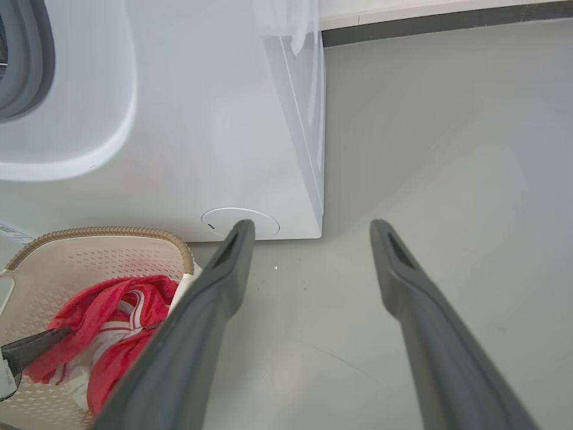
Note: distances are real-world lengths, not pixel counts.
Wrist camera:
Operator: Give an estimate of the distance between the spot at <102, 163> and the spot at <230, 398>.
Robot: 35.2 cm.
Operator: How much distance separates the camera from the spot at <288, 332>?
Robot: 44.5 cm.
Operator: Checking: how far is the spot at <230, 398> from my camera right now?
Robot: 42.1 cm.
